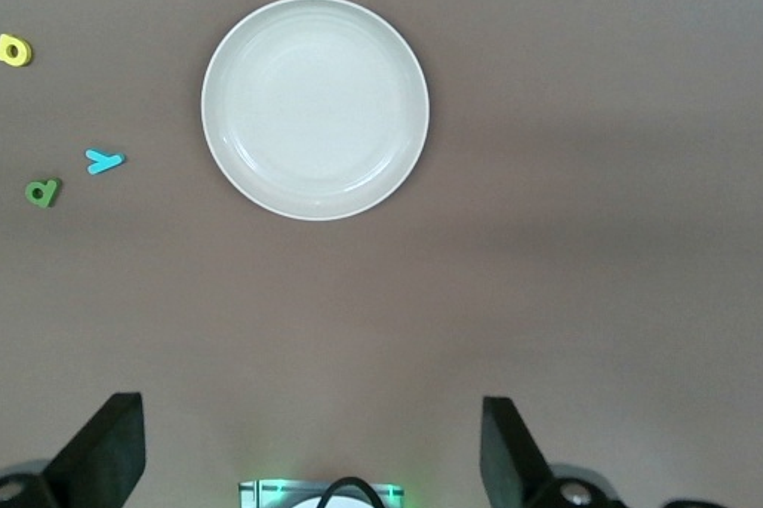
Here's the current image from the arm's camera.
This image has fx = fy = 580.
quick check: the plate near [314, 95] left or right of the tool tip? Left, as far as I can tell.
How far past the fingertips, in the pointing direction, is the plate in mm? The plate: 365 millimetres.
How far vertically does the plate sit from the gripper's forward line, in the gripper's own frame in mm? 113 millimetres up.
